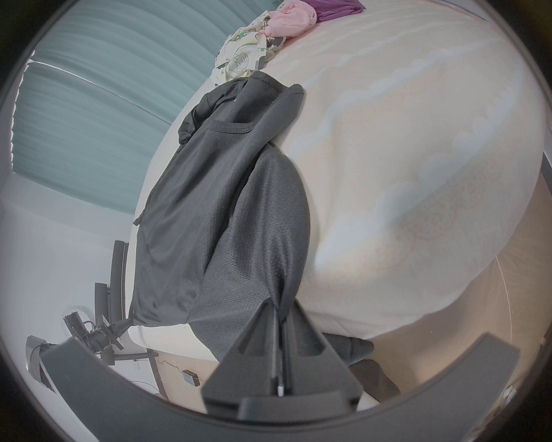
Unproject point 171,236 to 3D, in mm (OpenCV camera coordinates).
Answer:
(-160, 22, 200)

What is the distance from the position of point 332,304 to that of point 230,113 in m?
0.21

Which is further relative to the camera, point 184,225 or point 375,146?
point 184,225

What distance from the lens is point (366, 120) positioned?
0.08 meters

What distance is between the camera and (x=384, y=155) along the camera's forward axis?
0.225 feet

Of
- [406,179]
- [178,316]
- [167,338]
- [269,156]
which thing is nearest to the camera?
[406,179]

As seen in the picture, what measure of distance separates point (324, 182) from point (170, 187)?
1.002 feet

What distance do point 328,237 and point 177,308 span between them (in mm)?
186

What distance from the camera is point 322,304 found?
74 millimetres

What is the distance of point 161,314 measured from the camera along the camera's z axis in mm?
166

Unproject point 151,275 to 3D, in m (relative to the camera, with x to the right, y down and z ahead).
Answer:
(-0.233, 0.100, 0.221)

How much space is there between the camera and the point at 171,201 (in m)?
0.21

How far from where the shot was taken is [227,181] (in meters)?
0.12

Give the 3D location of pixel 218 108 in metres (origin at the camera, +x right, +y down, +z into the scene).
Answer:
(-0.108, -0.212, 0.228)

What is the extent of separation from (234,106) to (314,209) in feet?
0.52

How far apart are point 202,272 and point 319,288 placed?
10.4 cm

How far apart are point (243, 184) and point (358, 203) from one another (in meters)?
0.09

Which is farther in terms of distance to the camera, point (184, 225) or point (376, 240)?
point (184, 225)

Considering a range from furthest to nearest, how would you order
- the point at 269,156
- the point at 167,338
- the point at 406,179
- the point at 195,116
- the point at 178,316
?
the point at 195,116
the point at 167,338
the point at 178,316
the point at 269,156
the point at 406,179

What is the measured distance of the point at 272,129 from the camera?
11.5 centimetres

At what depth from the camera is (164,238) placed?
21.9cm

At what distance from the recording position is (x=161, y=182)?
300 millimetres

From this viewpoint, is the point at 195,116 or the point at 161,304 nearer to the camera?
the point at 161,304
